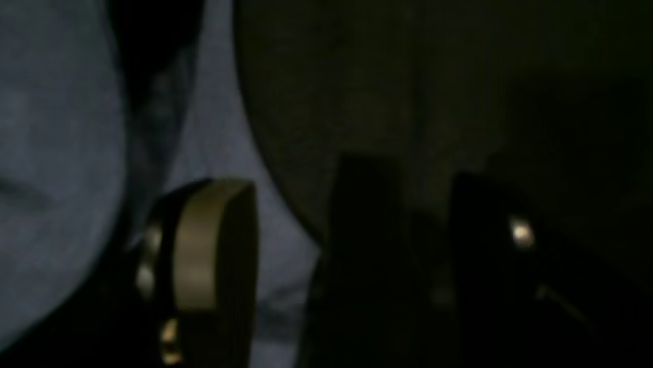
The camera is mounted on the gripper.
Check whether the distance from the camera to the spot at pixel (326, 173) is below 40 cm. (yes/no)
Answer: Yes
How far back from the lens is the spot at pixel (487, 110)? Tell me briefly.
Answer: Somewhere near 19.3 cm.
does the spot at pixel (526, 131) exceed 28 cm in distance from the camera
(yes/no)
Answer: No
